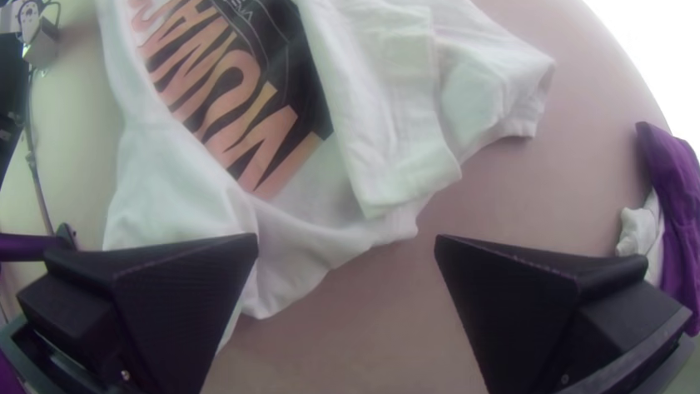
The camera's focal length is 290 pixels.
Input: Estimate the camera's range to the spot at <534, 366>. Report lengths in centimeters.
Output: The depth of the spot at <534, 366> is 5.0 centimeters.
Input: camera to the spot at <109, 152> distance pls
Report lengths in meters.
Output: Along the camera's viewing axis, the spot at <109, 152> is 0.209 meters out.
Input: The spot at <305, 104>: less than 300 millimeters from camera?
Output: yes
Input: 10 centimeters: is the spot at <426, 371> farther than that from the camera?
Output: yes
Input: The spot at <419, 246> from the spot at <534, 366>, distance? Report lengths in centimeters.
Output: From the spot at <419, 246> to the spot at <534, 366> it is 15.7 centimeters.
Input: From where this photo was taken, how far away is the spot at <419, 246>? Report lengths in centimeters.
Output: Along the camera's viewing axis, the spot at <419, 246> is 20.7 centimeters out.
